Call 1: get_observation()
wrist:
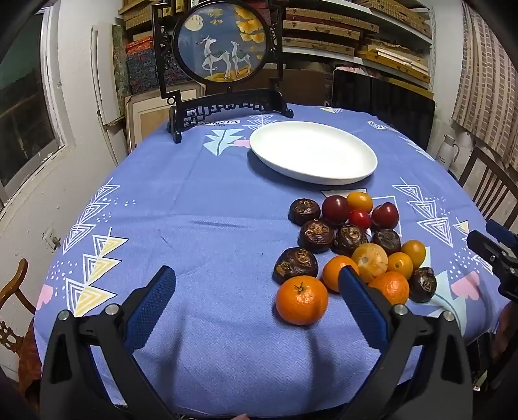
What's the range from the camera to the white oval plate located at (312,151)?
~395 mm
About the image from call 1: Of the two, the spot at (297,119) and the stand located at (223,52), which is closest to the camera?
the stand located at (223,52)
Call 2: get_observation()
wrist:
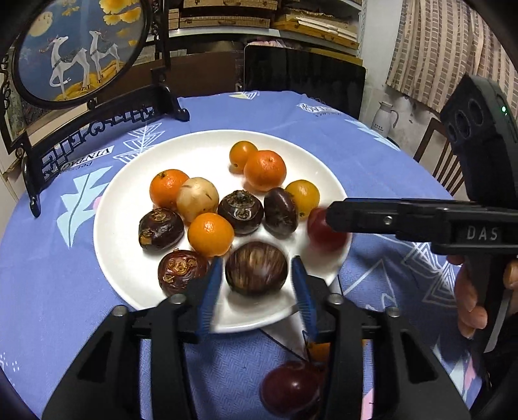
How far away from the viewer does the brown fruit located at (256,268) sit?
~108 mm
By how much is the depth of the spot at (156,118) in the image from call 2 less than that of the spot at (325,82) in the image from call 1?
679 mm
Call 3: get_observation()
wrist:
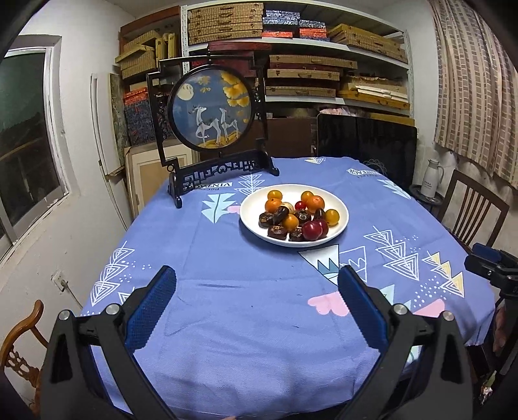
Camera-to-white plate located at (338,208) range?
~467 mm
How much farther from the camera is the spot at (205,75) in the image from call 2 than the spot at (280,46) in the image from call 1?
406 mm
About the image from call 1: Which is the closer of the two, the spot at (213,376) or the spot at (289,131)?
the spot at (213,376)
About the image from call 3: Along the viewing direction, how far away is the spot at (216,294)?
~305 mm
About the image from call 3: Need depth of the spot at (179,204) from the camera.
~566 mm
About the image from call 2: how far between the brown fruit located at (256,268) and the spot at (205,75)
~1166 mm
